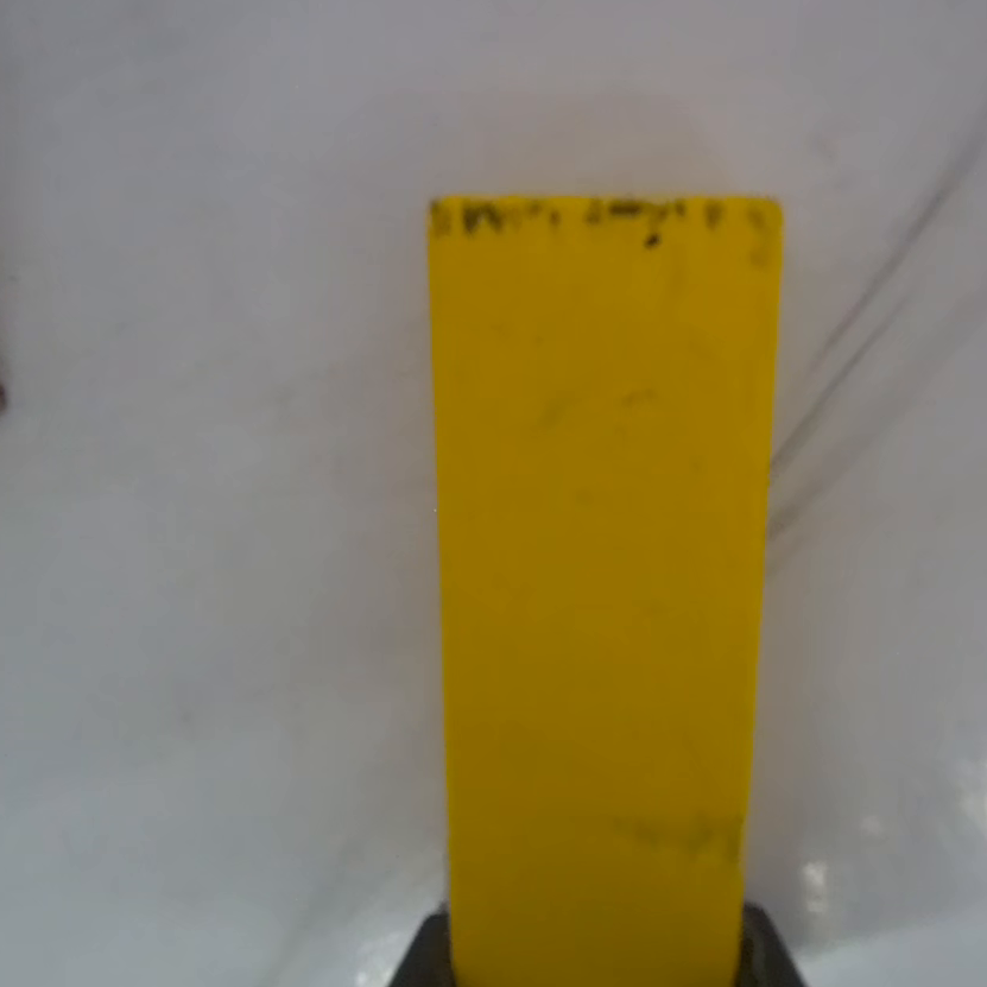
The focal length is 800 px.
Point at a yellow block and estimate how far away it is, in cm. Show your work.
Location: (632, 864)
Endpoints: (444, 664), (755, 664)
Span in pixels = 755 - 444 = 311 px
Real span: about 2.8 cm
Distance from the camera = focal length * real span / span in pixels = 800 * 2.8 / 311 = 7.2 cm
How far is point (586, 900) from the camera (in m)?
0.077
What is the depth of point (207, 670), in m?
0.092
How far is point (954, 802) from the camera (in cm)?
9.0
